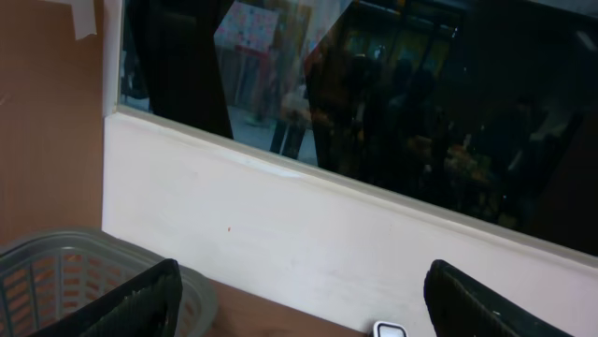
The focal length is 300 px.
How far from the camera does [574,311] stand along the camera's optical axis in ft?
2.20

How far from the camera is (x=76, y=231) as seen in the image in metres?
0.47

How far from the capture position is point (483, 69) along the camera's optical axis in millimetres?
582

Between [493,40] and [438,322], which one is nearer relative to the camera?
[438,322]

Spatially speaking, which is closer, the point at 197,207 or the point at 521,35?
the point at 521,35

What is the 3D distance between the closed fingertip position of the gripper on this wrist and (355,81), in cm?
58.5

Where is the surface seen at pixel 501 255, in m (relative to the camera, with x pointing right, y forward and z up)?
(0.437, 0.655, -0.187)

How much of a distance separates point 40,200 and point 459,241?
863 mm

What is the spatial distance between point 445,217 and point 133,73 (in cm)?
77.5

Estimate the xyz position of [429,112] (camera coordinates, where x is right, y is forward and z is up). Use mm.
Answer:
(265, 624, 116)

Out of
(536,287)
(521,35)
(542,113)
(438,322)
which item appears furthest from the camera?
(536,287)

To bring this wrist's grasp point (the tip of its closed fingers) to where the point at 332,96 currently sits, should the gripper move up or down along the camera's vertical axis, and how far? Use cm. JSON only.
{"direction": "up", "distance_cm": 18.7}

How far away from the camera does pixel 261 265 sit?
769 mm

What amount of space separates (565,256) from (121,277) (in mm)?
869

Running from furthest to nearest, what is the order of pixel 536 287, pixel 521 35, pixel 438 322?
1. pixel 536 287
2. pixel 521 35
3. pixel 438 322

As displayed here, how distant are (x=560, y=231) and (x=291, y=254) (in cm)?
60.4

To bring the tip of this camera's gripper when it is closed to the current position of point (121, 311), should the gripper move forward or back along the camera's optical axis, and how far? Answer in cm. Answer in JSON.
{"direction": "back", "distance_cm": 2.9}

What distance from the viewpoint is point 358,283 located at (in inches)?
28.97

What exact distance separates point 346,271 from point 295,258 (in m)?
0.12

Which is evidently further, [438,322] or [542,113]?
[542,113]

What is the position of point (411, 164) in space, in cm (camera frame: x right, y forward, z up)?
(24.3, 66.5, 1.1)

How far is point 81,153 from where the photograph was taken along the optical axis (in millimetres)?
656

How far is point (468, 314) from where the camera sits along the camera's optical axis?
72 millimetres

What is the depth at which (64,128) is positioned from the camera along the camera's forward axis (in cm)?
59.6

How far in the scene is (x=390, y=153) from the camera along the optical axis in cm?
66.5

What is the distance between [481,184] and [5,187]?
2.979ft

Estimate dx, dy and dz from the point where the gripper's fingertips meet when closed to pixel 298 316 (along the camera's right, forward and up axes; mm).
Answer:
(-5, 681, -345)
